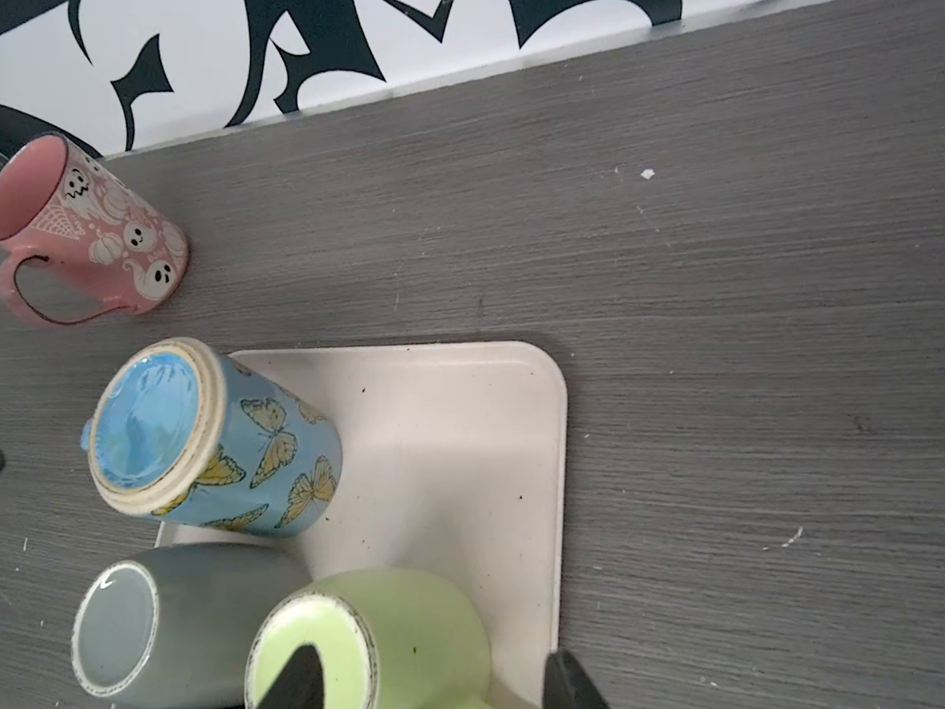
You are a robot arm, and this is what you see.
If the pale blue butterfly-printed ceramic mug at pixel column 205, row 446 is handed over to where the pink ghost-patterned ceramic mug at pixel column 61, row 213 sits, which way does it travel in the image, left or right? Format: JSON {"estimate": "left"}
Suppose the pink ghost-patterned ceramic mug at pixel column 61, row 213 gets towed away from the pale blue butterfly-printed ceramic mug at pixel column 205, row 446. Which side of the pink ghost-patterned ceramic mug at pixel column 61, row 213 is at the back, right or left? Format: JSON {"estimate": "right"}
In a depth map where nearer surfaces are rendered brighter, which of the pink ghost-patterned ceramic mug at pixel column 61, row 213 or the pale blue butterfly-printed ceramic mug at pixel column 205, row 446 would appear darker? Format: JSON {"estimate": "the pink ghost-patterned ceramic mug"}
